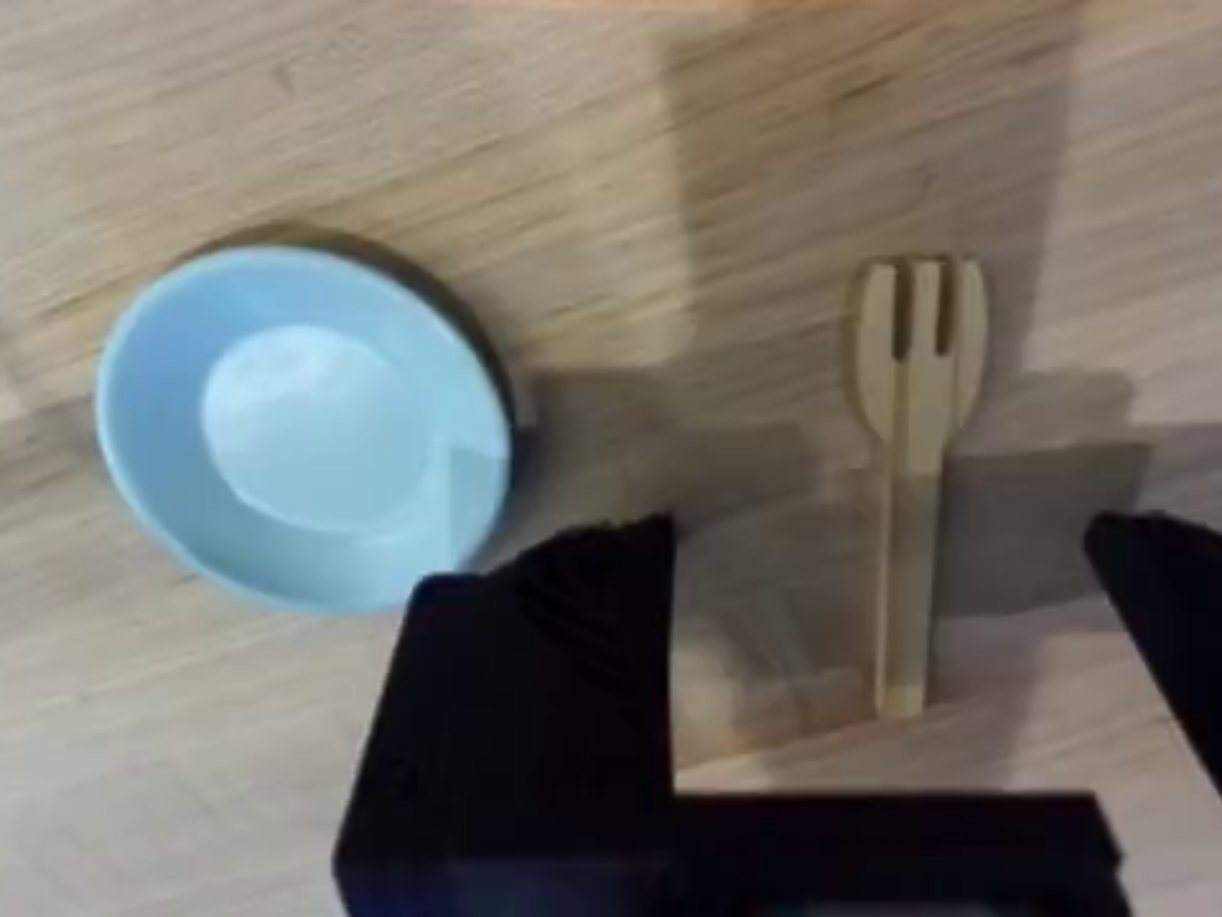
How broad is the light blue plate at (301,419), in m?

0.078 m.

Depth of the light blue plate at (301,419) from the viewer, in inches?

7.3 in.

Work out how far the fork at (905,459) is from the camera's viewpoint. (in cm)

19.8 cm.

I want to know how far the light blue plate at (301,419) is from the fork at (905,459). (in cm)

12.4 cm.

